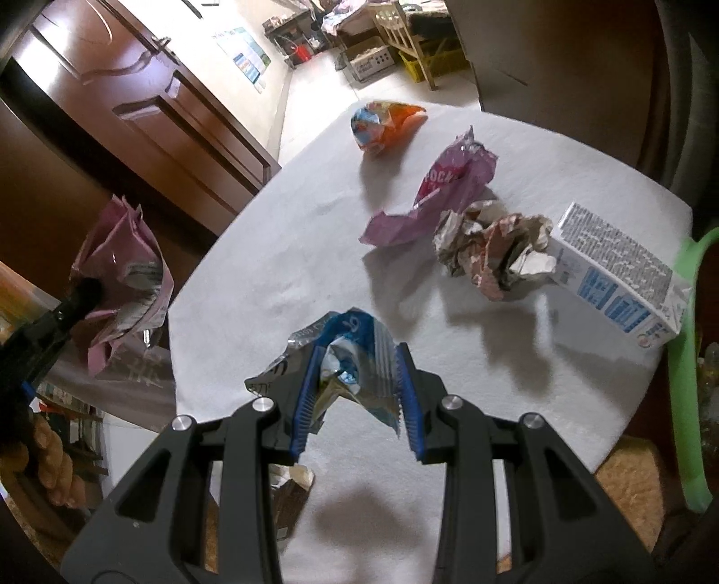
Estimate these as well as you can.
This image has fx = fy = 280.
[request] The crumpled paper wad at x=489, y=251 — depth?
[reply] 157 mm, roughly.
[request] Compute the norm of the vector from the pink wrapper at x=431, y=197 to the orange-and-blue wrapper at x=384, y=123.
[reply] Estimated: 142 mm.
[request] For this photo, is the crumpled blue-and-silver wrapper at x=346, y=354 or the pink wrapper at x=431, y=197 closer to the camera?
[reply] That would be the crumpled blue-and-silver wrapper.
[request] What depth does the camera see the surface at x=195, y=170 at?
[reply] It's about 617 mm away.
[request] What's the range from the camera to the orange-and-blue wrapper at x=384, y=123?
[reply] The camera is 278 mm from the orange-and-blue wrapper at x=384, y=123.
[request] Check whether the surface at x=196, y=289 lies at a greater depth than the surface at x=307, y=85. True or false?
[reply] false
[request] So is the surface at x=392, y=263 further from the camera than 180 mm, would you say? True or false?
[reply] true
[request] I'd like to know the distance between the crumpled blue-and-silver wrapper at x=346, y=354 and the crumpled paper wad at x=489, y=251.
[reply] It comes to 112 mm.
